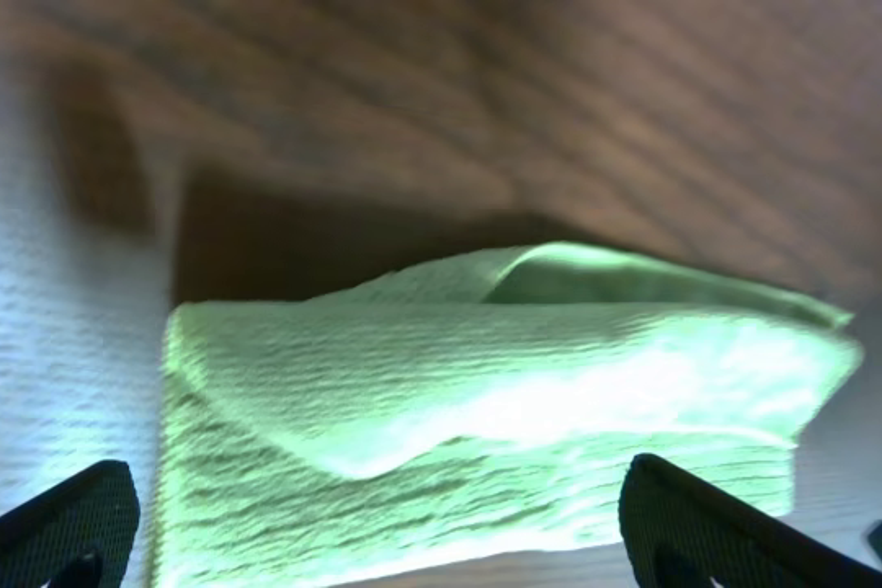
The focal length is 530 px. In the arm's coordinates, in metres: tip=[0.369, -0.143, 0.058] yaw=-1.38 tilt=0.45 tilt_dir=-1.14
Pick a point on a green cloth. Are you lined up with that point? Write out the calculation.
Green cloth: pixel (414, 415)
Going straight down, the gripper lands at: (308, 402)
Gap right in the image ≈ 0.028 m
Gap up in the image ≈ -0.009 m
Image right, in the arm's axes = (cos(yaw), sin(yaw)) = (cos(-1.38), sin(-1.38)) = (0.190, -0.982)
Image up, in the arm's axes = (-sin(yaw), cos(yaw)) = (0.982, 0.190)
Move = gap right × image right + gap up × image up = 0.028 × (0.190, -0.982) + (-0.009) × (0.982, 0.190) = (-0.004, -0.029) m
Target = tip + move = (0.369, -0.143) + (-0.004, -0.029) = (0.365, -0.172) m
Length of the move = √((-0.004)² + (-0.029)²) = 0.029 m
Lined up (within 0.02 m)? 0.029 ≥ 0.02, so no
